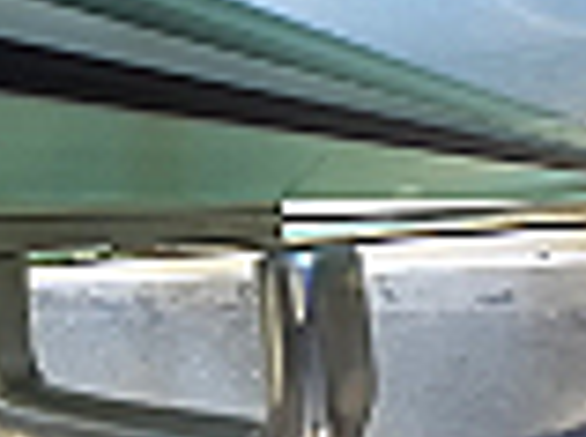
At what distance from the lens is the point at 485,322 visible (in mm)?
1168

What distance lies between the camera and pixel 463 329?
119.0 centimetres

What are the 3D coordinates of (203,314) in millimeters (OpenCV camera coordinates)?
(-210, 226, 1554)

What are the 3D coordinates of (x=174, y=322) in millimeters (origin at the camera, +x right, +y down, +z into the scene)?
(-289, 252, 1606)

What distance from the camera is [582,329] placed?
1081 millimetres

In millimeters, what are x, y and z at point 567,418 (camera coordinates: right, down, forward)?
(421, 311, 1091)

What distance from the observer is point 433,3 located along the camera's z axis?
1229 millimetres

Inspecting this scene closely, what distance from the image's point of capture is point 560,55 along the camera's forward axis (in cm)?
112.8

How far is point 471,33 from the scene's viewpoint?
1199 mm

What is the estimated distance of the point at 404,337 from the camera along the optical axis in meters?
1.255

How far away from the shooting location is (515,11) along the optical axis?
1160 mm

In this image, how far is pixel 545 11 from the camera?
44.70 inches
